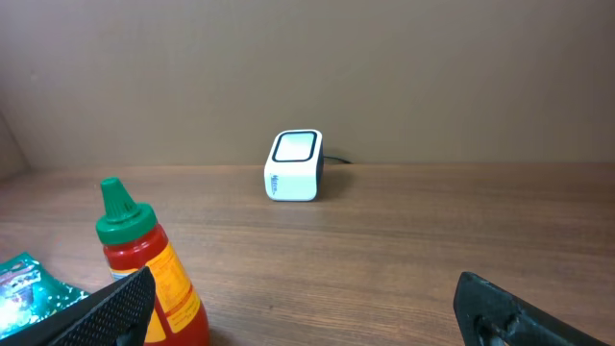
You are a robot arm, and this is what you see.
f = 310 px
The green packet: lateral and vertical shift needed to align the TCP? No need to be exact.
To point right at the green packet, I need to shift 310 millimetres left and 206 millimetres down.
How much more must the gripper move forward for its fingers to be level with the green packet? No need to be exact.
Along the gripper's pointing direction, the green packet lies ahead of the fingertips by 188 millimetres.
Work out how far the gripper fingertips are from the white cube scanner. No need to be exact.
The gap between the jaw tips and the white cube scanner is about 418 millimetres.
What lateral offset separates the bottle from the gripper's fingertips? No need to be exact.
The arm's lateral step to align the jaws with the bottle is 120 millimetres left.
